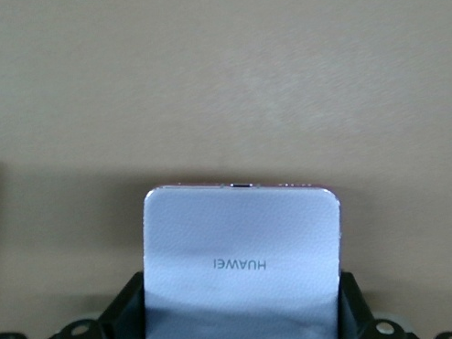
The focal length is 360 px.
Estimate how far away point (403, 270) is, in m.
0.152
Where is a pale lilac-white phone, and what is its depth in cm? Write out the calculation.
Pixel: (242, 257)
Opposite edges: (145, 275), (339, 275)
Apparent size = 339 - 145 = 194 px
Physical size ≈ 7.2 cm
Distance = focal length × physical size / apparent size = 360 × 7.2 / 194 = 13.4 cm
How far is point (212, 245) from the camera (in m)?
0.130
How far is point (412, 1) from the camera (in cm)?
15.0
